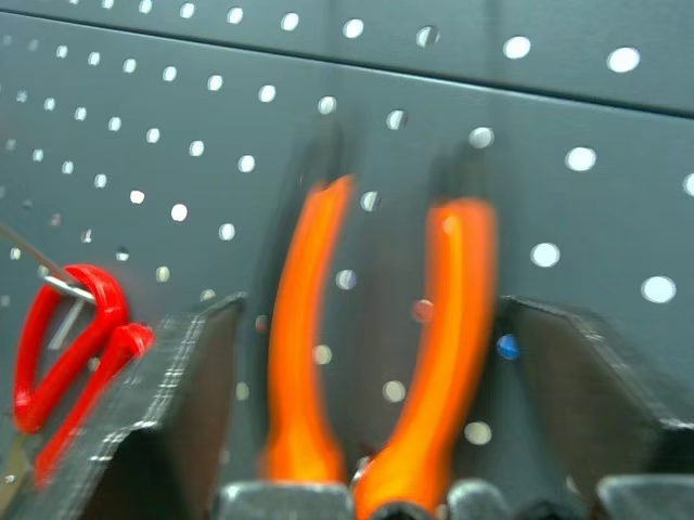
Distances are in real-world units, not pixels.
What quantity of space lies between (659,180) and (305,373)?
96mm

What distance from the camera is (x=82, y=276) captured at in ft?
0.559

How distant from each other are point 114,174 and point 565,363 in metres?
0.173

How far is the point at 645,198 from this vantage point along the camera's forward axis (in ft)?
0.329

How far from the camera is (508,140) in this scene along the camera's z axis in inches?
4.42

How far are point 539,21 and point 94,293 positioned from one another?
17.6 cm

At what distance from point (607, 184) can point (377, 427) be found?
87 mm

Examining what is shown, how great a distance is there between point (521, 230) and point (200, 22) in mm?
141

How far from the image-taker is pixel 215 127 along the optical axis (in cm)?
15.2

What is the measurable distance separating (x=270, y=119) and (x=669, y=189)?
11.4 centimetres

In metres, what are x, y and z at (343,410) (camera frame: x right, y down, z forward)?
(0.000, 0.044, 0.125)

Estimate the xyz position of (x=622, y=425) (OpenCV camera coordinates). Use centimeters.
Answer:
(4.2, 2.5, 6.4)

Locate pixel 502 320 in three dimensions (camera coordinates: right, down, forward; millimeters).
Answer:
(41, 15, 109)

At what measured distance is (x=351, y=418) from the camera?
0.123 m

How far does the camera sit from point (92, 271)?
171 millimetres

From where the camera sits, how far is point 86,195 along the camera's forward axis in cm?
17.9

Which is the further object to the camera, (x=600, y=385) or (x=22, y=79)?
(x=22, y=79)

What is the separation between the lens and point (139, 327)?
0.523ft

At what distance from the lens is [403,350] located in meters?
0.118

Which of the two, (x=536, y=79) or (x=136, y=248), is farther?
(x=136, y=248)

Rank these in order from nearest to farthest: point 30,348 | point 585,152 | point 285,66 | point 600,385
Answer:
point 600,385
point 585,152
point 285,66
point 30,348

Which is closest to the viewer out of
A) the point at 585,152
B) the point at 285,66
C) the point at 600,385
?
the point at 600,385

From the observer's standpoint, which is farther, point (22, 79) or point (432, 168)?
point (22, 79)
